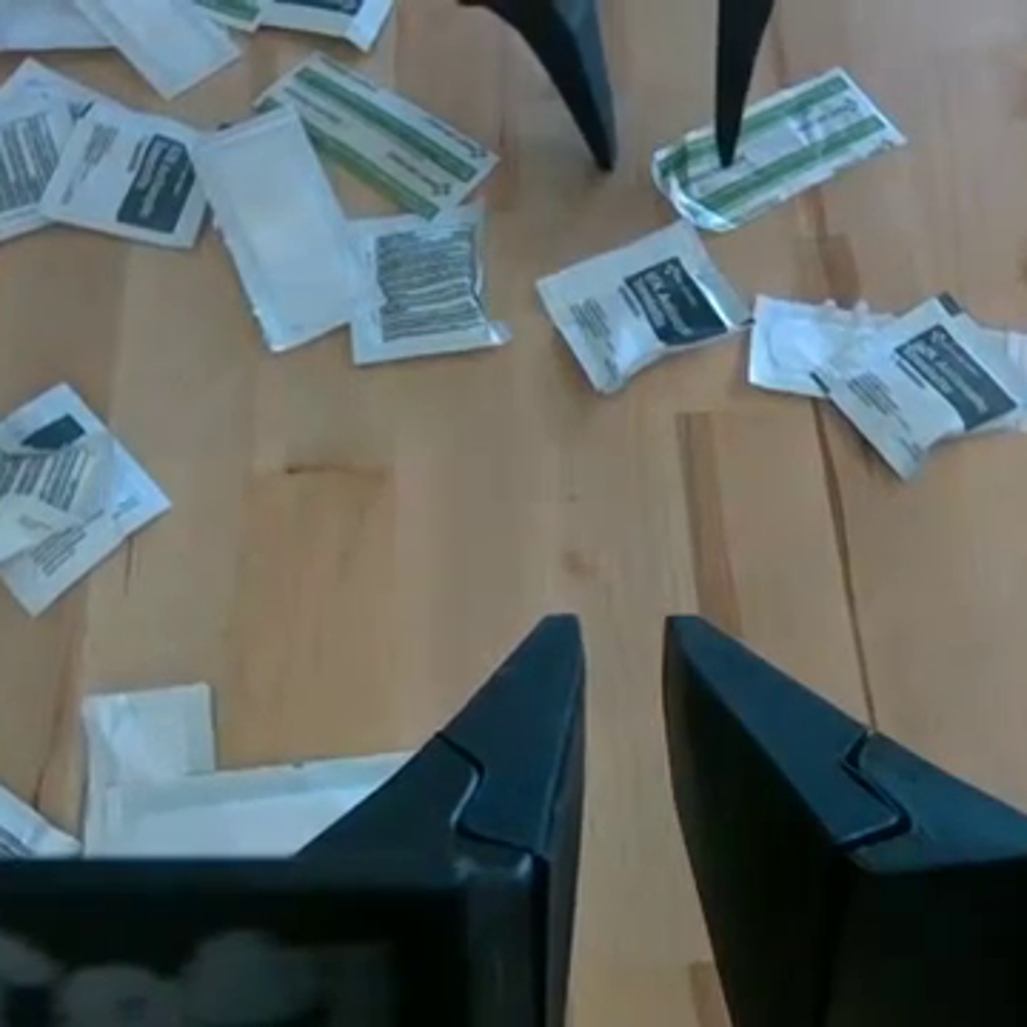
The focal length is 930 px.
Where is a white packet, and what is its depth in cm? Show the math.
Position in the image: (646, 303)
Endpoints: (565, 341), (716, 268)
Span in pixels = sqrt((716 - 565)^2 + (341 - 268)^2) = 168 px
Physical span ≈ 5.7 cm
Distance from the camera = focal length * physical span / span in pixels = 930 * 5.7 / 168 = 31.6 cm
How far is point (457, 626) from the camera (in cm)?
26.7
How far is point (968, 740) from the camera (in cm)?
25.7
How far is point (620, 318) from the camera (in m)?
0.301
